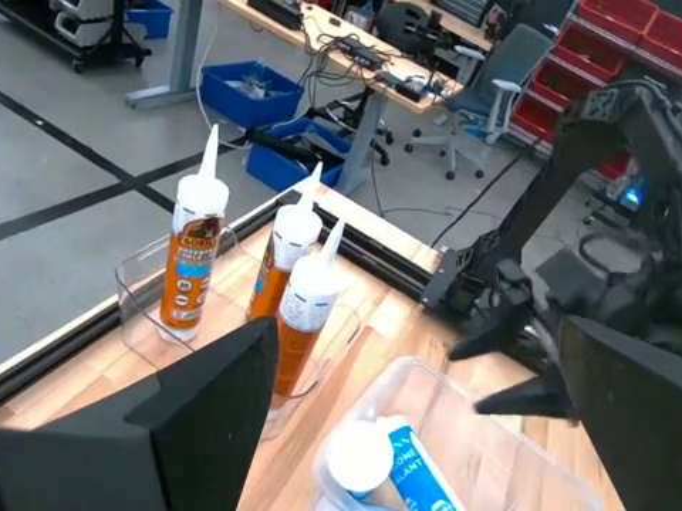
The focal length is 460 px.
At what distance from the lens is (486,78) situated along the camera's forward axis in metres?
3.266

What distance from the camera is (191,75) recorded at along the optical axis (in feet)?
9.952

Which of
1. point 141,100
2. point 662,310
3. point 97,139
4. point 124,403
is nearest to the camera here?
point 124,403

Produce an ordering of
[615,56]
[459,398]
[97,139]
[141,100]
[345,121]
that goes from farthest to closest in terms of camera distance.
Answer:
1. [615,56]
2. [345,121]
3. [141,100]
4. [97,139]
5. [459,398]

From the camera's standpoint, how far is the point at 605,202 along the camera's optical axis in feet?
13.806

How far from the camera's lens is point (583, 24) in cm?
397.7

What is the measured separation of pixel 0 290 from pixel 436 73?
2.132m

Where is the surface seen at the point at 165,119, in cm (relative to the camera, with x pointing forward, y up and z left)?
(276.1, 78.7, 101.0)

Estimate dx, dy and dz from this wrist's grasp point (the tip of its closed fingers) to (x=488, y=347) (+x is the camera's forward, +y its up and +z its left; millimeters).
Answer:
(316, -67, -120)

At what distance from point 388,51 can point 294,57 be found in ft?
5.405

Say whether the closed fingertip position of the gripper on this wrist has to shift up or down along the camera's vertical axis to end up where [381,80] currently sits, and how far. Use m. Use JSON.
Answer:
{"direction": "up", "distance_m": 0.794}

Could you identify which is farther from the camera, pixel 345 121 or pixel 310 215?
pixel 345 121

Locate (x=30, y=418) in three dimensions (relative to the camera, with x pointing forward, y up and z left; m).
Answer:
(0.476, -0.161, 0.305)

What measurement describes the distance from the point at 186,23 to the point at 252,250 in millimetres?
2537

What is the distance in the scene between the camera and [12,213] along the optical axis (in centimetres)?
183.1

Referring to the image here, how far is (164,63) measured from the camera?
3286 mm

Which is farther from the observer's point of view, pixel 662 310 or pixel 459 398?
pixel 459 398

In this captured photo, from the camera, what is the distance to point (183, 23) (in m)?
2.793

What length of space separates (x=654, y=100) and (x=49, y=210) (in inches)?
81.61

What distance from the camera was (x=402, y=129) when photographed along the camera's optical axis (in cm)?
387.9

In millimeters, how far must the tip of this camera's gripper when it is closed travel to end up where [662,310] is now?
309

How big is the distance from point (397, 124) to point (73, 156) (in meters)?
2.514

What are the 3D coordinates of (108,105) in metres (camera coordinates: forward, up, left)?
(2.658, 0.831, 1.280)

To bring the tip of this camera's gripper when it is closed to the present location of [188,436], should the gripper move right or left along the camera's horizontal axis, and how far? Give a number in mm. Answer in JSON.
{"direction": "left", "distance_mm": 41}

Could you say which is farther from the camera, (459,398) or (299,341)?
(459,398)

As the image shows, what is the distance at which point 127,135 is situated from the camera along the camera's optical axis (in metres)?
2.507

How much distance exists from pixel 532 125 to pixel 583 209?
1011 mm
